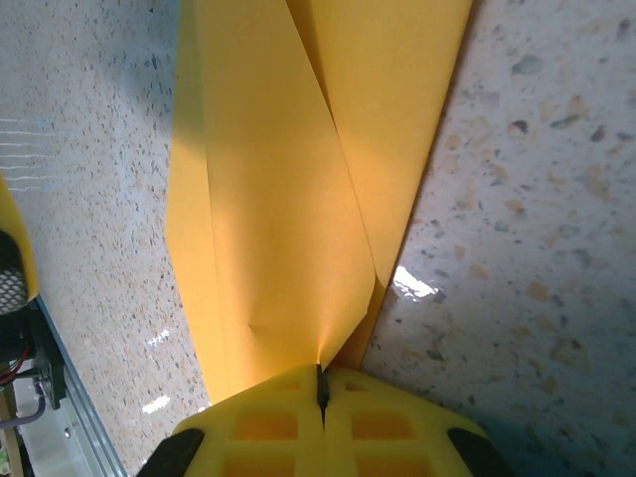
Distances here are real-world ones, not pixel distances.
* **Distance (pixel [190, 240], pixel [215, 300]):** 2.3 cm
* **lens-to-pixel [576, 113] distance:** 5.2 cm
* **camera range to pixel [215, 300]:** 12.7 cm
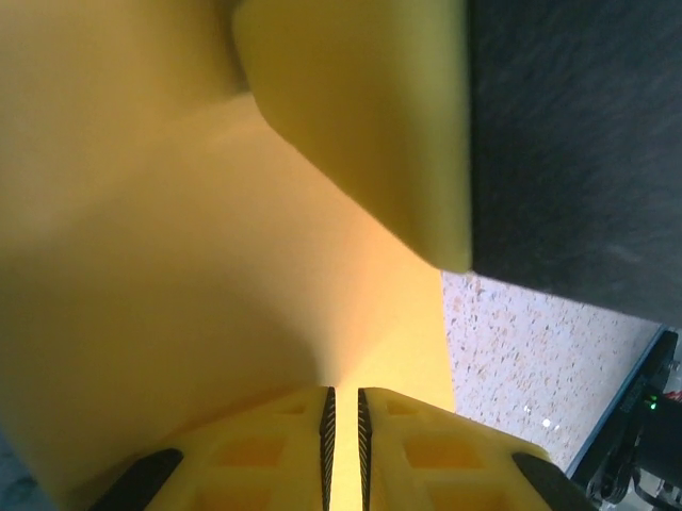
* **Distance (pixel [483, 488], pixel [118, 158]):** 6.8 cm
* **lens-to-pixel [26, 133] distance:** 5.0 cm
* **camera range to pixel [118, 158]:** 5.7 cm
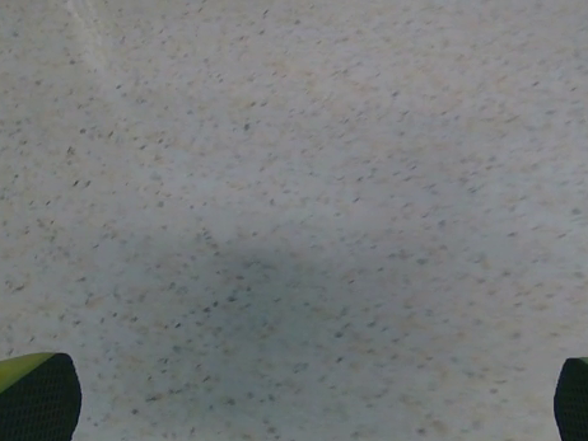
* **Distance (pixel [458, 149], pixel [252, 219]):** 12.6 cm
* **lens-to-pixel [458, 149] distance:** 28.4 cm
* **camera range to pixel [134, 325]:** 23.5 cm
